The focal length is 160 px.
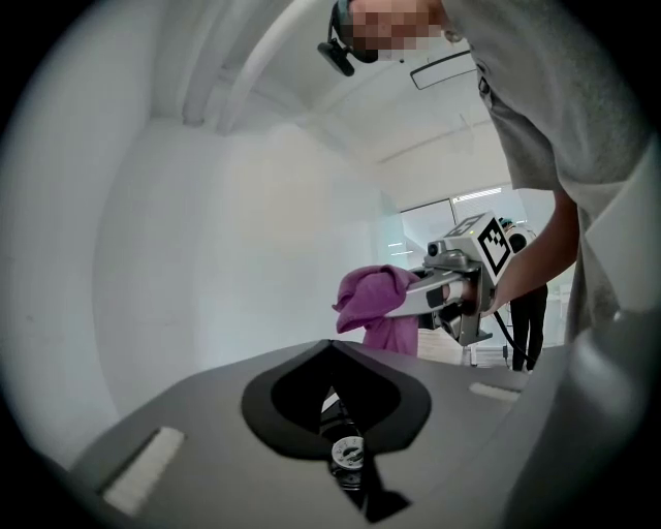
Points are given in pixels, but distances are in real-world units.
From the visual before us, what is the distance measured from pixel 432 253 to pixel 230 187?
2.933ft

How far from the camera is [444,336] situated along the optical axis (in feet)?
8.187

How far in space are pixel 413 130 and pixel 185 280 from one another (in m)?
2.453

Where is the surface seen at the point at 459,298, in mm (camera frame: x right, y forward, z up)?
(134, 134, -35)

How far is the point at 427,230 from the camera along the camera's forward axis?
2.513 m

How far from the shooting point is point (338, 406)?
28.0 centimetres

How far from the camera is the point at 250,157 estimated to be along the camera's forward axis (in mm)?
740

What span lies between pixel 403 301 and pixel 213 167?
3.173 ft

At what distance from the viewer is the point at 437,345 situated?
2.214 m

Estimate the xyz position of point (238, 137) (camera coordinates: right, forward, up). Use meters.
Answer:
(-0.534, 0.674, 0.736)

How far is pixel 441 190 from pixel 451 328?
2.681 metres

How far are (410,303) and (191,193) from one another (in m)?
0.896

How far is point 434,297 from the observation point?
13.8cm

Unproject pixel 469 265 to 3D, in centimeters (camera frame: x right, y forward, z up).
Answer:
(15.0, 13.5, 0.0)

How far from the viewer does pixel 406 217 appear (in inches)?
97.46

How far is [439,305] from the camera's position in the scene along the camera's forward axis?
137 millimetres

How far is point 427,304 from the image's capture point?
0.139 m
